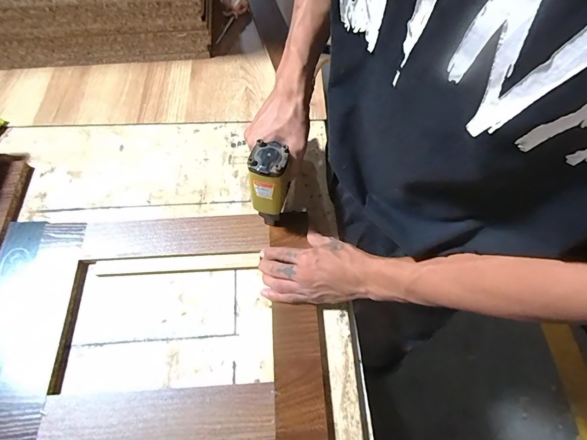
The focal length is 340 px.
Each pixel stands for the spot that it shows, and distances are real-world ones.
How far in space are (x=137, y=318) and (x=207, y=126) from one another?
34.6 cm

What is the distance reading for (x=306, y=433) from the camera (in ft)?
1.298

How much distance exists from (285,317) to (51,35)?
66.2 cm

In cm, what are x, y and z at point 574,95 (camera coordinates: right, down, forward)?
(12.8, -5.7, 15.6)

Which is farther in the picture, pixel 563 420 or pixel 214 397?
pixel 563 420

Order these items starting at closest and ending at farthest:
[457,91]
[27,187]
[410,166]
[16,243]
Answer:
[457,91], [410,166], [16,243], [27,187]

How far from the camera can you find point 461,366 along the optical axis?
3.981ft

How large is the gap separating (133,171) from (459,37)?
527 mm

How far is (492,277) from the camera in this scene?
30.4 cm

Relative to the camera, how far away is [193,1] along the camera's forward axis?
592 millimetres

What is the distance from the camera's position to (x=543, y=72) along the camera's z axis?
159 millimetres

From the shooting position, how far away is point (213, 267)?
1.624 ft

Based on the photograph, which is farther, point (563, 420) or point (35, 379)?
point (563, 420)

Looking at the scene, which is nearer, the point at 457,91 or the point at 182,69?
the point at 457,91

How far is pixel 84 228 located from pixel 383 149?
441 mm

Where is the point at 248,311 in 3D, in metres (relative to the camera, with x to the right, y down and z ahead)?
(-0.061, 0.126, 0.471)

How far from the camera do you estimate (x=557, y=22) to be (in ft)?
0.464

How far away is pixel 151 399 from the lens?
1.355 ft

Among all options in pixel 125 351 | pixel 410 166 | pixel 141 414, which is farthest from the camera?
pixel 125 351

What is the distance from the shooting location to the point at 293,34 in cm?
40.3

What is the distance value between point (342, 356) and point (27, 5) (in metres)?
0.750

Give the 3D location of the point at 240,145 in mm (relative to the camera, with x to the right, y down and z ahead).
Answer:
(-93, -131, 603)

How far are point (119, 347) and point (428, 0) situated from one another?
1.609ft
